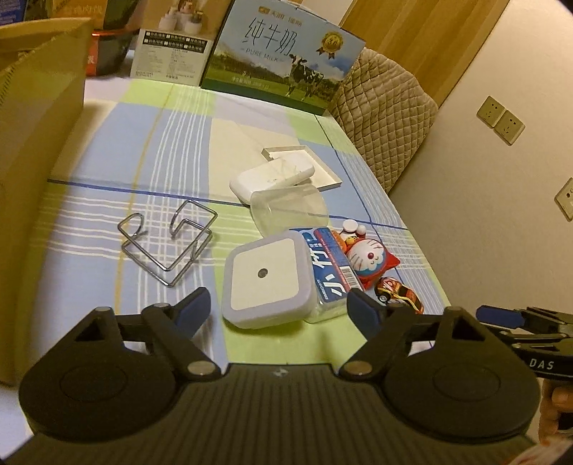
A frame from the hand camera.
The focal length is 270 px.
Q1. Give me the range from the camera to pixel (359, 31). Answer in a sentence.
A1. I'd say 525 millimetres.

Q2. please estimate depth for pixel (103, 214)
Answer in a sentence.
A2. It's about 194 millimetres away.

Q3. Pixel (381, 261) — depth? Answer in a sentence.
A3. It's 239 millimetres away.

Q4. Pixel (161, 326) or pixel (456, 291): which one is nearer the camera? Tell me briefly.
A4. Pixel (161, 326), I think.

